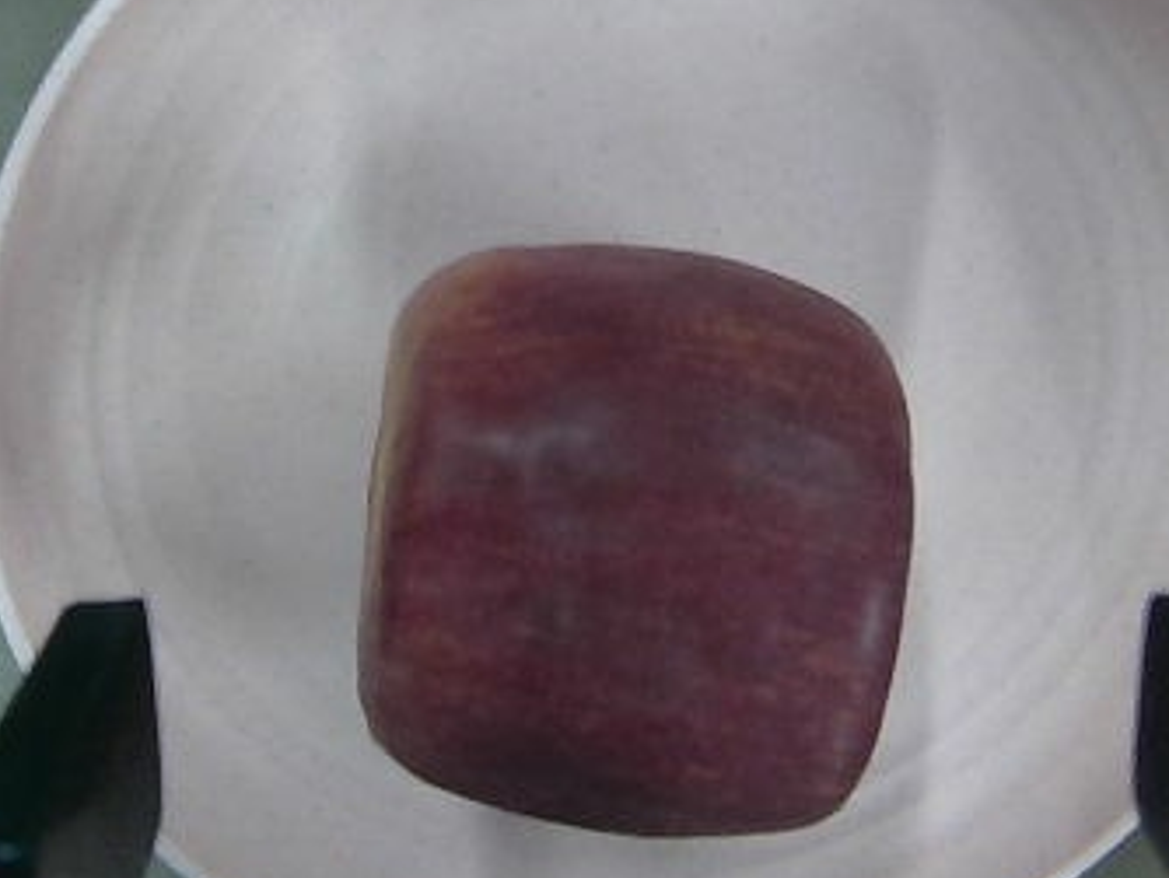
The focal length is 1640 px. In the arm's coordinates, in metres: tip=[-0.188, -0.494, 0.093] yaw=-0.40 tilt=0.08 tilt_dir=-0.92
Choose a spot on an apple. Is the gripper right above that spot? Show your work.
Apple: pixel (642, 529)
Where the gripper would land: (619, 547)
Gap right in the image: about 0.002 m
Gap up in the image: about 0.002 m
Image right, in the arm's axes = (cos(yaw), sin(yaw)) = (cos(-0.40), sin(-0.40)) = (0.921, -0.389)
Image up, in the arm's axes = (-sin(yaw), cos(yaw)) = (0.389, 0.921)
Move = gap right * image right + gap up * image up = 0.002 * (0.921, -0.389) + 0.002 * (0.389, 0.921) = (0.003, 0.001) m
New position = tip + move = (-0.188, -0.494) + (0.003, 0.001) = (-0.185, -0.493) m
Length of the move = sqrt(0.003^2 + 0.001^2) = 0.003 m
Lined up (within 0.02 m)? 0.003 < 0.02, so yes
